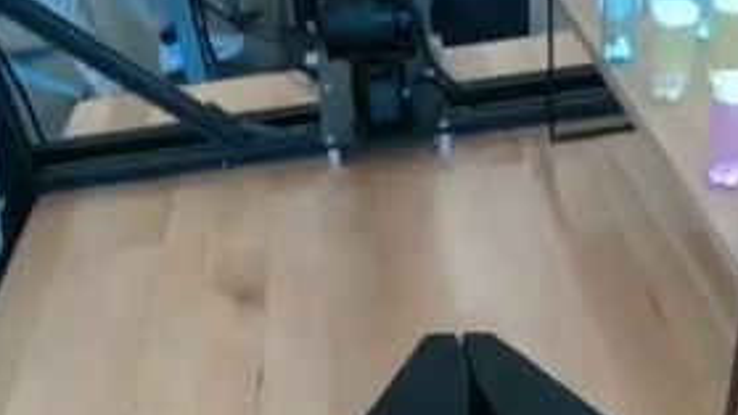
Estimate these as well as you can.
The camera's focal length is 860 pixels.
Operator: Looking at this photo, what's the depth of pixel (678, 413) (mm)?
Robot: 534 millimetres
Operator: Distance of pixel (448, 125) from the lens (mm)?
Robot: 828 millimetres
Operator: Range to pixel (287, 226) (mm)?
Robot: 754 millimetres
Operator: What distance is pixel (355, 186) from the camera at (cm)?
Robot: 79 centimetres
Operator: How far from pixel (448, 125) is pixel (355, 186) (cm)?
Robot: 11 centimetres
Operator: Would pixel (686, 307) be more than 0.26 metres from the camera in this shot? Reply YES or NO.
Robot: YES
